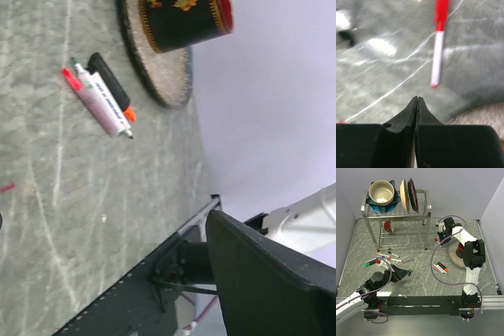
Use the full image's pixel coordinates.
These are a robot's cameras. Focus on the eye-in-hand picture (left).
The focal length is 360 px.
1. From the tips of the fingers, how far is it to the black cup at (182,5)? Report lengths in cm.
42.9 cm from the fingertips.
